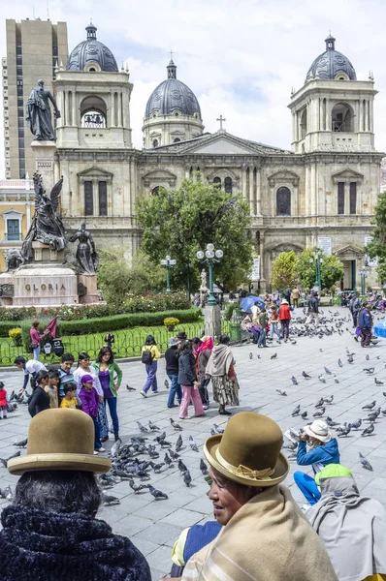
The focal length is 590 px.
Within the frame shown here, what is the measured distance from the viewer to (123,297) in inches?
1152

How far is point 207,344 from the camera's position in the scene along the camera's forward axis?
1130cm

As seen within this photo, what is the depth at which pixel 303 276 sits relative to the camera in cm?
4438

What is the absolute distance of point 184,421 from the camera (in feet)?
32.9

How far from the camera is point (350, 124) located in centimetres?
5231

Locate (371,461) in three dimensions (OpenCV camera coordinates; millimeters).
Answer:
(2324, 2223, 7672)

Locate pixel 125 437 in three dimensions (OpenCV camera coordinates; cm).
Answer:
(-104, 227, 912)

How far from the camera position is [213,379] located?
10.2 metres

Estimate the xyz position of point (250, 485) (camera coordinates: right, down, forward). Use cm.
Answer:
(21, 73, 220)

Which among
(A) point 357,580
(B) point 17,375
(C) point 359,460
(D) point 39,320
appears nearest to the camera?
(A) point 357,580

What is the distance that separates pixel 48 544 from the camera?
74.0 inches

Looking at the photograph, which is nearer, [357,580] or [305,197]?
[357,580]

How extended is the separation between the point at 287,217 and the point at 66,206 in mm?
18755

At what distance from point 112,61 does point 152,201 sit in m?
17.9

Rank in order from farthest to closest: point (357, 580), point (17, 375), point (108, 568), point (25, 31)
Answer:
point (25, 31) → point (17, 375) → point (357, 580) → point (108, 568)

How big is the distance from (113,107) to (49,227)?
2755cm

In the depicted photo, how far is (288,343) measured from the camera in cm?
2008

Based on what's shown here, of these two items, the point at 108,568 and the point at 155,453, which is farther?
the point at 155,453

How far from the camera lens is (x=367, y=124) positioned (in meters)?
50.9

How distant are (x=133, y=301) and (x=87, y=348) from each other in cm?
764

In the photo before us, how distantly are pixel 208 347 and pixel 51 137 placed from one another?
15233 millimetres

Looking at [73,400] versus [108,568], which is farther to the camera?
[73,400]

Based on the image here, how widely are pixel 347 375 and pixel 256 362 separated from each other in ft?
9.69
